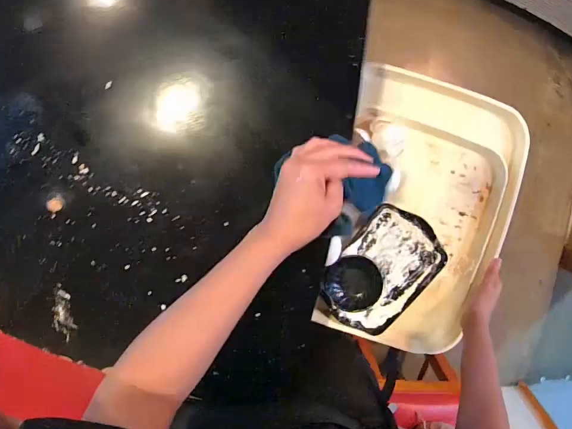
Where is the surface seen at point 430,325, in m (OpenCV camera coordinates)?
(0.246, 0.179, 0.555)

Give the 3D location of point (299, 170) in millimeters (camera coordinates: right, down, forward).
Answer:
(13, -41, 341)

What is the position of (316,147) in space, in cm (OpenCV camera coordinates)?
(3.1, -6.7, 36.1)

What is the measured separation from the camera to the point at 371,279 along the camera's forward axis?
55.9cm

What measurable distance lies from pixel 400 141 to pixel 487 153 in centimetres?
14.1

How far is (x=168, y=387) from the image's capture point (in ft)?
0.958

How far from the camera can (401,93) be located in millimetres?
498

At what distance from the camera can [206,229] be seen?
435 mm

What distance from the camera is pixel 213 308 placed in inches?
12.75

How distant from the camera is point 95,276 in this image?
450mm

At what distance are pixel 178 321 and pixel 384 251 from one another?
35.0 centimetres

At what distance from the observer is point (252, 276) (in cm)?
34.5

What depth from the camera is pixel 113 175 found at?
41.9 centimetres

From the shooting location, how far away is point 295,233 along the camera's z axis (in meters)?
0.352

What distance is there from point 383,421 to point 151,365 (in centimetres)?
31.2
